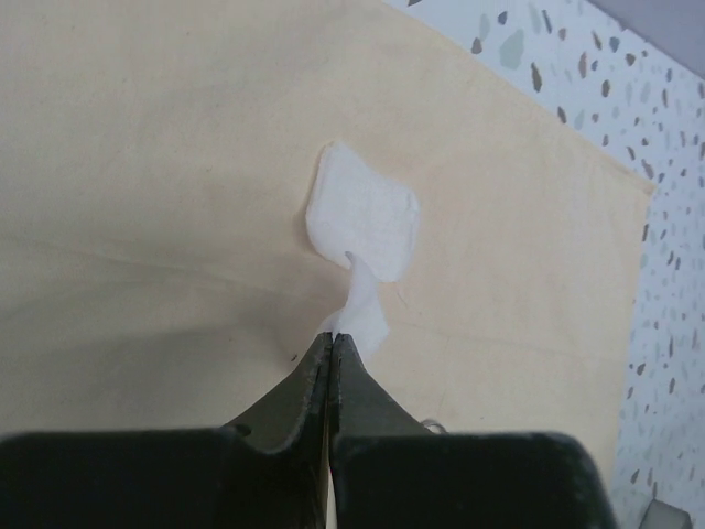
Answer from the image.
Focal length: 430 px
Of point 485,144 and the white gauze at 364,215, which sits deeper in the scene? Answer: Point 485,144.
distance camera point 53,30
(in mm) Answer: 129 millimeters.
Looking at this photo, is point 337,284 farther from the camera than point 543,233? Answer: No.
For the log: distance between point 485,144 and the white gauze at 364,215? (in mm) Answer: 101 millimeters.
